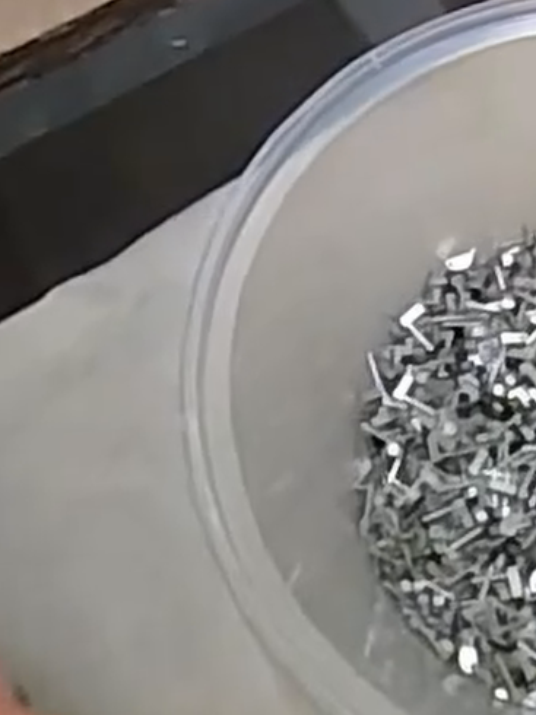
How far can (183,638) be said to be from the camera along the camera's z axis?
24.9 centimetres

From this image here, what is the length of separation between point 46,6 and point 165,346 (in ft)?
0.284

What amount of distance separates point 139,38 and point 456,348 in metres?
0.136

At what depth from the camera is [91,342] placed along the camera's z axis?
0.285 meters

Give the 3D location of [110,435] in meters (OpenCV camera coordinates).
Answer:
(-0.034, 0.016, 0.270)

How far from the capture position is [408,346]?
10.12 inches

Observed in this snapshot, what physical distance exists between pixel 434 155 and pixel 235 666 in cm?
11.4

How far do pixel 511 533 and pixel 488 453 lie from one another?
0.017 meters

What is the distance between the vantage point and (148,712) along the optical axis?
246 mm

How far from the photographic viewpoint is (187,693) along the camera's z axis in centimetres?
24.6

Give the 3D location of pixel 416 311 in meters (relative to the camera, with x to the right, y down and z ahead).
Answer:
(0.033, -0.010, 0.258)

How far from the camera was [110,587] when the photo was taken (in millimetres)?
255

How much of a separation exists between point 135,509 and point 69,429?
0.027m

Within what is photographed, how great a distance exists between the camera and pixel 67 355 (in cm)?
28.5

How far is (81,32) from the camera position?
0.927ft

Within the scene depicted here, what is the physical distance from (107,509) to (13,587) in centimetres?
2.4

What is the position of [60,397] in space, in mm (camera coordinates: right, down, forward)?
(-47, 8, 279)

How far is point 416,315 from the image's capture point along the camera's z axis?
0.258 meters
